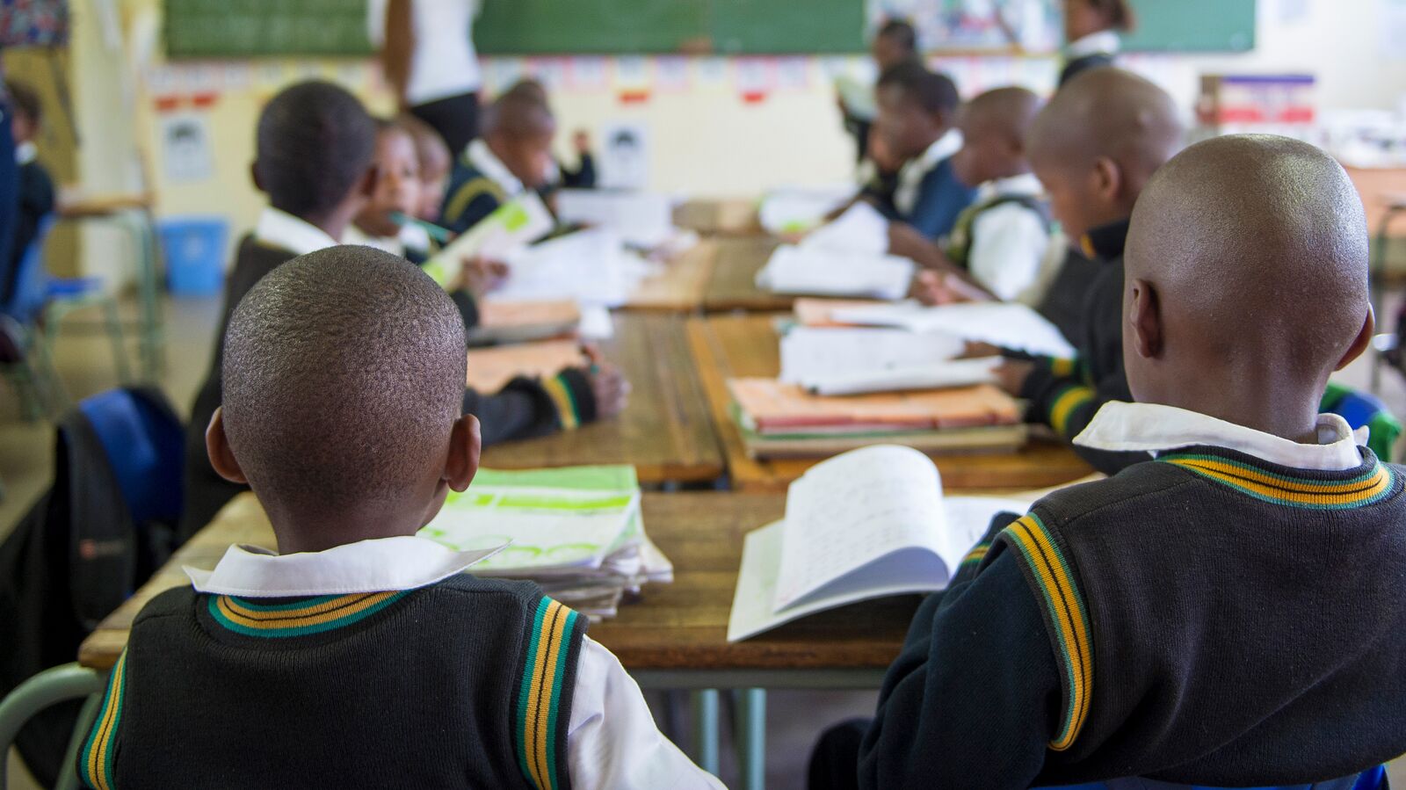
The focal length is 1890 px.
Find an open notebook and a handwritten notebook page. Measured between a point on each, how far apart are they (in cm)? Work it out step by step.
Open notebook: at (857, 537), depth ≈ 132.1 cm
Handwritten notebook page: at (857, 516), depth ≈ 135.5 cm
Gap in the image plane ≈ 1.3 cm
Depth gap = 135.5 - 132.1 = 3.4 cm
Total distance = √(gap in the image plane² + depth gap²) = √(1.3² + 3.4²) = 3.6 cm
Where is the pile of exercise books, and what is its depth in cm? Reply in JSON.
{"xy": [559, 533], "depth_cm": 134.5}
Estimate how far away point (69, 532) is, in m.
1.644
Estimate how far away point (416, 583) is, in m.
1.065
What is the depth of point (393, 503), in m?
1.089
